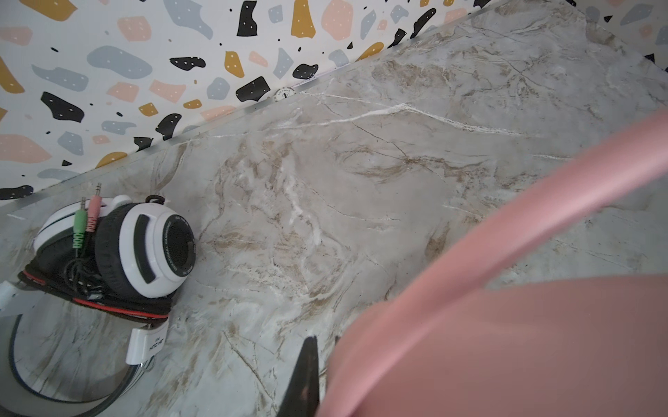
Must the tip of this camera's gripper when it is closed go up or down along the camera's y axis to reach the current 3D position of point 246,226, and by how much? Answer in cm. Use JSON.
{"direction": "up", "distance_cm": 4.1}

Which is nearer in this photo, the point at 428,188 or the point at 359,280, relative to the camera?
the point at 359,280

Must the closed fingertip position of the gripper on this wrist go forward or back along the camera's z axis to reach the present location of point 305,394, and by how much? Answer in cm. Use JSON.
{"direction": "back", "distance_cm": 2.8}

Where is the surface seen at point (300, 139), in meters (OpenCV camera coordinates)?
(-0.047, -0.117, 0.372)

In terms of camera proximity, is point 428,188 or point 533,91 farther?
point 533,91

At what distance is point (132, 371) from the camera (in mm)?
238

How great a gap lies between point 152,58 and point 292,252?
30.6 cm

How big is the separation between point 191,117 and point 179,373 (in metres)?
0.36

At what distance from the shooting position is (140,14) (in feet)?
0.90

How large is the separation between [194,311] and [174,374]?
64 mm

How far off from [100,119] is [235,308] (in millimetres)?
325

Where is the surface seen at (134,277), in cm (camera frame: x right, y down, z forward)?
(-18.3, 5.1, 22.0)

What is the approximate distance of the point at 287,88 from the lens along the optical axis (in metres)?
0.43

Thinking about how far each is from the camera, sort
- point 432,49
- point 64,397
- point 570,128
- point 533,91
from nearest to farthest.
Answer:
point 64,397
point 570,128
point 533,91
point 432,49

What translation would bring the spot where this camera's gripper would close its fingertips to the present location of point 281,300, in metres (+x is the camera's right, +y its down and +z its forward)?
(-0.058, 0.043, 0.195)

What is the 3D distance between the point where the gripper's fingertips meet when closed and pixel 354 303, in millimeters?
197

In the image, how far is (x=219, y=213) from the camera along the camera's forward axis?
1.093ft

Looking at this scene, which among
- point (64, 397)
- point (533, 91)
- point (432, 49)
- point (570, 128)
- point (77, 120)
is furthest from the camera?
point (432, 49)

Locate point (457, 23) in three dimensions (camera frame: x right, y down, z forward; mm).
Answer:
(246, -351, 451)

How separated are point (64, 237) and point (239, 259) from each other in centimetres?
16.3

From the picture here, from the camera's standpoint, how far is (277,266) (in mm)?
304

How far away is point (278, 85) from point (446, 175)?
323 millimetres

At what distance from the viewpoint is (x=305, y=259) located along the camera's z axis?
1.002ft

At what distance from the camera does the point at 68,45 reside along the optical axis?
0.27 m

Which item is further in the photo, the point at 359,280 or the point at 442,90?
the point at 442,90

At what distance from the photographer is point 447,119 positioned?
0.37 metres

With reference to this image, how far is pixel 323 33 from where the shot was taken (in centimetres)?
38.9
